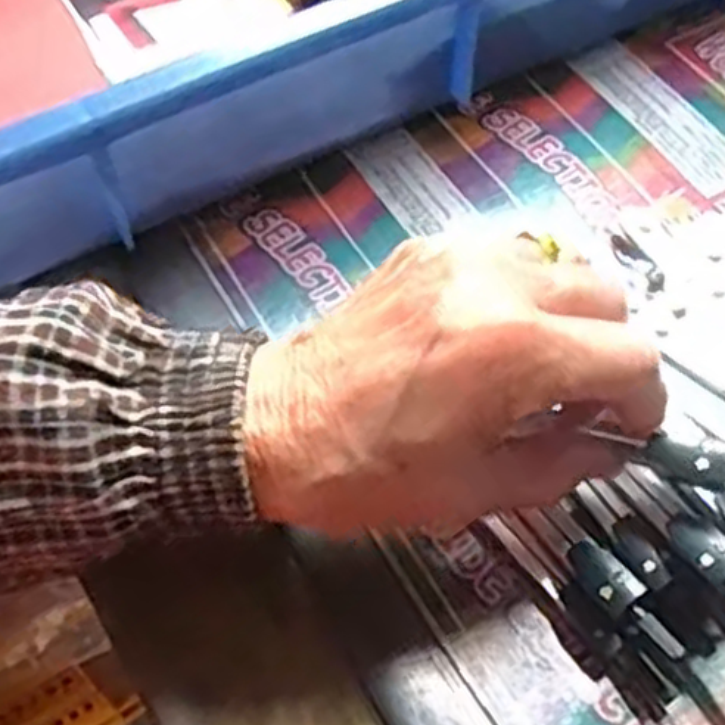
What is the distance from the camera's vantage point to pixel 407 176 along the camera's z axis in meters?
0.39

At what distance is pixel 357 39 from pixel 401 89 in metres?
0.05

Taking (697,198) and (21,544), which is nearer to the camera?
(21,544)

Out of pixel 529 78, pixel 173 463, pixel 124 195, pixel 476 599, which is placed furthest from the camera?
pixel 529 78

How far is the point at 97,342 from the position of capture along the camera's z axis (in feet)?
0.82

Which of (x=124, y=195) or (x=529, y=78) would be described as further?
(x=529, y=78)

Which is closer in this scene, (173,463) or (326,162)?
(173,463)

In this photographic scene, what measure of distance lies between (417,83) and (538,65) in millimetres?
69

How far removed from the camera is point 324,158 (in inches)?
15.76

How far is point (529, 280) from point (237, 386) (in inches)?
3.13

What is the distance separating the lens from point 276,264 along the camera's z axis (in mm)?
372

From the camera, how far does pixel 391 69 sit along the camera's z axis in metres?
0.37

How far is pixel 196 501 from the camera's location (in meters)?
0.25

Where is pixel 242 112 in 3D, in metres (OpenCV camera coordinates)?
(-0.042, -0.088, 0.341)

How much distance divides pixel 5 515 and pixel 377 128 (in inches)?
8.91

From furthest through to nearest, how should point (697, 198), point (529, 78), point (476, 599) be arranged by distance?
point (529, 78) → point (697, 198) → point (476, 599)

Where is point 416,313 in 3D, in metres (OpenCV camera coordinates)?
(0.014, -0.013, 0.244)

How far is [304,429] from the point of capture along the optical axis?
24.5 centimetres

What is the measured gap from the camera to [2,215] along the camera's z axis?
318mm

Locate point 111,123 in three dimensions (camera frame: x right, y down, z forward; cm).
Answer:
(-7.9, -7.6, 30.9)

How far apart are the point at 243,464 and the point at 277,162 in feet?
0.57

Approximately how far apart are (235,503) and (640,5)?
30.6 cm

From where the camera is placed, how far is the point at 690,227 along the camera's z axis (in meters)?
0.37
